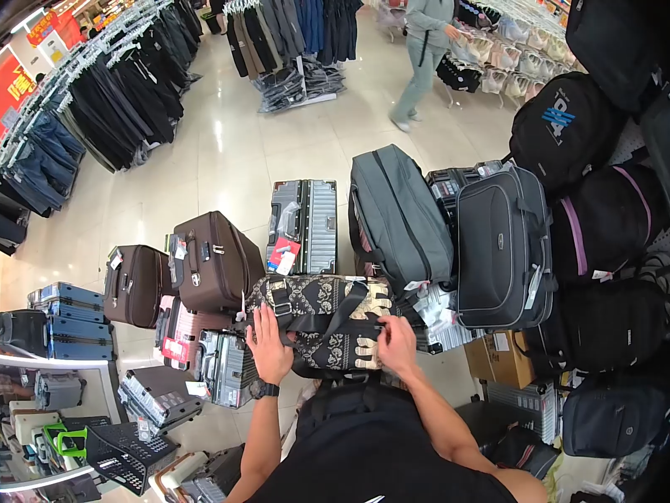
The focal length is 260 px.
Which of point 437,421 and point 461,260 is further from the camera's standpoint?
point 461,260

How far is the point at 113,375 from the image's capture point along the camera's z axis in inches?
47.37

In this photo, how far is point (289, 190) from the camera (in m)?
1.038

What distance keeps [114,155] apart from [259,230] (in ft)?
5.507

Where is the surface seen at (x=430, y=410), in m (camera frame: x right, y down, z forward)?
(0.204, 0.327, 0.433)

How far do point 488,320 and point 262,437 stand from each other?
70.1cm

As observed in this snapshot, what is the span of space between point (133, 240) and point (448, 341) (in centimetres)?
225.6

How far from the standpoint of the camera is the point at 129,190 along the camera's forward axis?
5.830 feet

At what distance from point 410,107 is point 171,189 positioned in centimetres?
211.8

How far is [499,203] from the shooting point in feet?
2.179

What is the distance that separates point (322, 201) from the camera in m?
1.038

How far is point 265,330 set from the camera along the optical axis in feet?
1.908

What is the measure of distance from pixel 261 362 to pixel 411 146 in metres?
1.899

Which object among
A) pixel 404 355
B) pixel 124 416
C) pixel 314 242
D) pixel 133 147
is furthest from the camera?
pixel 133 147

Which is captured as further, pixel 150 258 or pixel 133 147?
pixel 133 147

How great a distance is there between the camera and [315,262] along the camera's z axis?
0.961 metres

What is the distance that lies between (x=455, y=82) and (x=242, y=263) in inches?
85.81

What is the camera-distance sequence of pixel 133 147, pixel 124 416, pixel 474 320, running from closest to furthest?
pixel 474 320, pixel 124 416, pixel 133 147

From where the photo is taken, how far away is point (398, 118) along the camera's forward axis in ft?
6.331

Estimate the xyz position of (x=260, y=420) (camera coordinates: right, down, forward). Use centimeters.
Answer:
(-14.7, 34.9, 43.1)

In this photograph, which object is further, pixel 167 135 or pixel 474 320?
pixel 167 135

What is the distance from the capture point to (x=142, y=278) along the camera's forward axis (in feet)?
3.075

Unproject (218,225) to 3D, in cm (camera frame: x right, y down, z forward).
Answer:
(-47.7, -11.0, 98.3)
